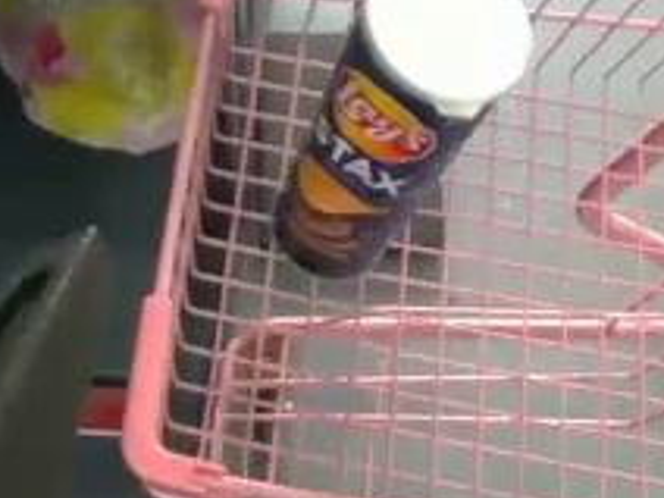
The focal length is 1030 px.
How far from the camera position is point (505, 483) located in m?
1.126

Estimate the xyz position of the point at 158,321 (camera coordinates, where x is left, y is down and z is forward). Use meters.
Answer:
(0.070, 0.030, 0.426)

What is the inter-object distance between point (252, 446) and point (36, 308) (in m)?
0.907

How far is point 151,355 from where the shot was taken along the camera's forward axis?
0.419 meters

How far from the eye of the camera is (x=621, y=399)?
3.792ft

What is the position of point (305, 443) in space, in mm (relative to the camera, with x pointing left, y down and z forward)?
(27, 210, 1100)

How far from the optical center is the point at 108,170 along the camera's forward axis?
68.8cm

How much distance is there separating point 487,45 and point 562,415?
833 millimetres

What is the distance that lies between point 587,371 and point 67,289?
1.119 meters

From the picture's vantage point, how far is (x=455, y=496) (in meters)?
1.110

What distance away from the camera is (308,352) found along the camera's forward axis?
1.136m

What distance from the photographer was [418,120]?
0.404 metres

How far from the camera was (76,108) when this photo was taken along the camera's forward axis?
662 mm

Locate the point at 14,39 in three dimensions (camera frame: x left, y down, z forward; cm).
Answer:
(19.1, -12.6, 64.9)

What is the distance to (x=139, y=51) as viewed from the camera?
0.628 m
